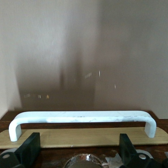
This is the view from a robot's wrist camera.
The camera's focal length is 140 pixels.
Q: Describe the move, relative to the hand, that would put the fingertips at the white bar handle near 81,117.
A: 0.2 centimeters to the right, then 2.3 centimeters up, then 0.3 centimeters forward.
